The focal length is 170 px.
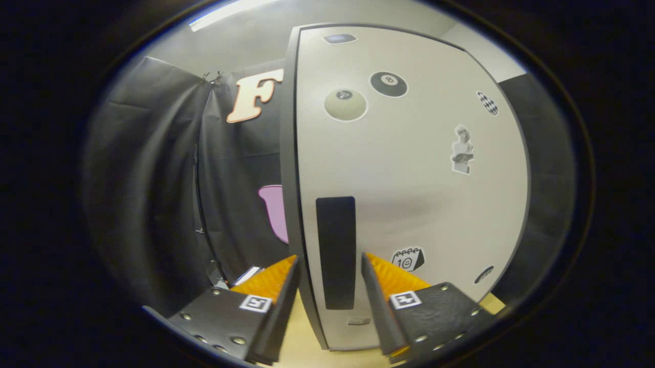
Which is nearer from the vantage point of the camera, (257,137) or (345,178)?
(345,178)

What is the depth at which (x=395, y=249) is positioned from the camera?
138 mm

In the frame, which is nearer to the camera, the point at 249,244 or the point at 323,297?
the point at 323,297

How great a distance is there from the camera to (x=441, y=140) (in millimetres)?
128

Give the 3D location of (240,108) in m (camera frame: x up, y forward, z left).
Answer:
(0.427, 0.589, 0.408)

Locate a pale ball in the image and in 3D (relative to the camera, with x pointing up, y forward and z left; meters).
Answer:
[346, 105], at (0.085, 0.128, -0.013)

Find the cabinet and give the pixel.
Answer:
(287, 153)

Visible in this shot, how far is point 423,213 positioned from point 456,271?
0.116 m

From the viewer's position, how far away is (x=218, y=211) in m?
0.628

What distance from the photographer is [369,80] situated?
125mm

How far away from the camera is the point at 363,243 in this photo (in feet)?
0.449

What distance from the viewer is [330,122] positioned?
13.0 cm

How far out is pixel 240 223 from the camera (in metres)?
0.645

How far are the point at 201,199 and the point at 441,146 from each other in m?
0.860

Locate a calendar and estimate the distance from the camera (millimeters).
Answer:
[408,258], 139 millimeters

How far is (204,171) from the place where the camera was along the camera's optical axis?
1.982 feet

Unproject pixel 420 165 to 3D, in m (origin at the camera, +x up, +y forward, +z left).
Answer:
(0.026, 0.131, -0.079)

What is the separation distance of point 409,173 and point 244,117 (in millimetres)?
731

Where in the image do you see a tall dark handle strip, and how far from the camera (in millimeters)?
[336, 253], 139 millimeters

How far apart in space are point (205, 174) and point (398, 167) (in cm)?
78.6

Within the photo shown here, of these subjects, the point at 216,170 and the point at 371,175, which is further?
the point at 216,170
